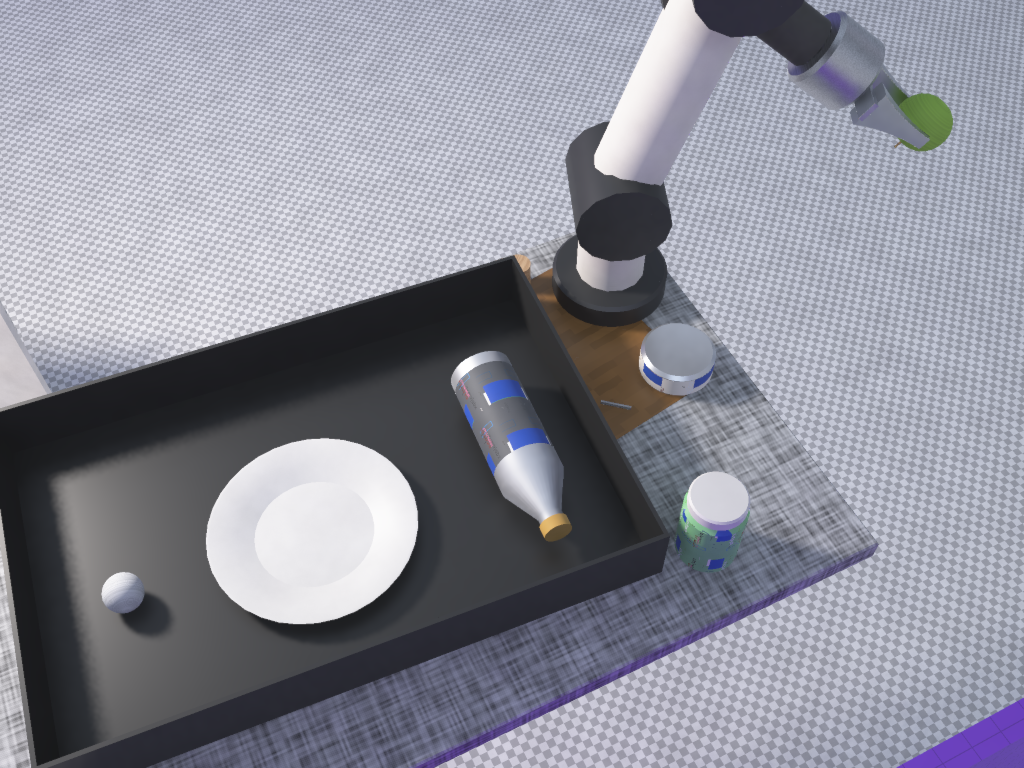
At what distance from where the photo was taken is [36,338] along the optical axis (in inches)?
95.91

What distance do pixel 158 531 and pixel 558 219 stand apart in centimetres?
167.8

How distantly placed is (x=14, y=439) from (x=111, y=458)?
10.4 centimetres

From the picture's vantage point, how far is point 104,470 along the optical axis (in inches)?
46.72

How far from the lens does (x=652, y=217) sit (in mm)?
1178

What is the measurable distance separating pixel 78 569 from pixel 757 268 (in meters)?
1.82

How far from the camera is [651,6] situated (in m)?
3.17

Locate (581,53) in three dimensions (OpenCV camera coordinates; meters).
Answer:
(0.193, -0.917, 3.039)

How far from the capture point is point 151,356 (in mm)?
2404

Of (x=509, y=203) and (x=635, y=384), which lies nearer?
(x=635, y=384)

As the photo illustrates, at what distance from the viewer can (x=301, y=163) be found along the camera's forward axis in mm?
2775

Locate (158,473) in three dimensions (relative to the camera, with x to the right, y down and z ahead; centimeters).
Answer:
(-38.2, 9.7, 118.4)

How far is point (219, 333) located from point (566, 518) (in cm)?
153.9

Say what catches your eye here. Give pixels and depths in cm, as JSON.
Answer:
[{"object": "can", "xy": [677, 359], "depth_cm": 123.4}, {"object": "plate", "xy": [312, 531], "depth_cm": 113.6}]

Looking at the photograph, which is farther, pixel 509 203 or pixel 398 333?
pixel 509 203

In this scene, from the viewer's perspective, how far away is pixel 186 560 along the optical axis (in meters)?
1.12

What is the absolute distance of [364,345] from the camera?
128.9 centimetres

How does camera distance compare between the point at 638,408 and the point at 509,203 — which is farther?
the point at 509,203
